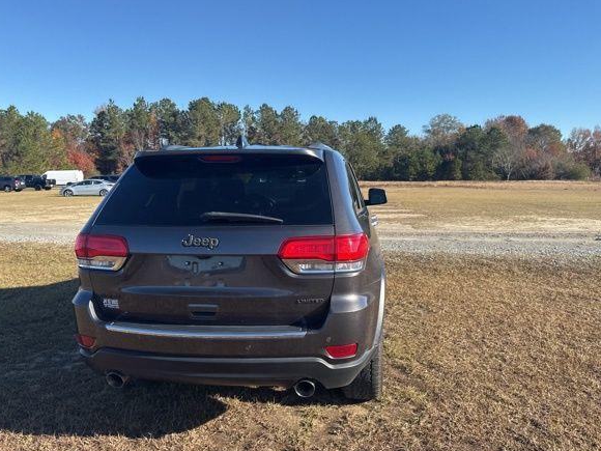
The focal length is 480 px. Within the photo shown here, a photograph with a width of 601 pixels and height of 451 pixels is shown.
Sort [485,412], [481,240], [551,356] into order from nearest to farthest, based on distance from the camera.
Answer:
[485,412]
[551,356]
[481,240]

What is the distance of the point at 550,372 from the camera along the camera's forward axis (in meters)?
3.93

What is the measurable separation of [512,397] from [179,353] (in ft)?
7.92

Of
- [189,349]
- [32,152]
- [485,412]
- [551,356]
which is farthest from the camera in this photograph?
[32,152]

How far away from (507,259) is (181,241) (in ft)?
25.3

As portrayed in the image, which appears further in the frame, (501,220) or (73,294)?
(501,220)

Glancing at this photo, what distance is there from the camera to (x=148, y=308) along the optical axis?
8.95ft

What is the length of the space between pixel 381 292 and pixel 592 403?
67.9 inches

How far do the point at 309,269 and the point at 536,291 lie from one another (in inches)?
200

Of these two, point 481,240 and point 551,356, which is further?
point 481,240

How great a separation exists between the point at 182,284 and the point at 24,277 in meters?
6.02

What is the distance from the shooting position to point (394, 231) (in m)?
13.9

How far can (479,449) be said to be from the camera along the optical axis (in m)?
2.87

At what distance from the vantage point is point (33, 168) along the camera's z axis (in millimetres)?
75272

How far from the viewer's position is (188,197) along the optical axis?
2.86 m

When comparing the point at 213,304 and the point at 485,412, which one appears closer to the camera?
the point at 213,304

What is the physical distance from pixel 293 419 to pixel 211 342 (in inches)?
39.5

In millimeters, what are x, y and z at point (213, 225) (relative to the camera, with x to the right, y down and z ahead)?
(-490, 0, 2699)

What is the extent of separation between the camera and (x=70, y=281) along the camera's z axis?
23.3 feet

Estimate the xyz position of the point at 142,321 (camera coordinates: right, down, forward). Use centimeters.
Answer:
(-92, 56, 276)

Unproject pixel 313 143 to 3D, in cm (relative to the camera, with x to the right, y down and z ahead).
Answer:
(9, -60, 354)

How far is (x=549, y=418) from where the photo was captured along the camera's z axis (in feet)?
10.5

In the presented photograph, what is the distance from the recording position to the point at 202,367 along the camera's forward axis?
8.66ft
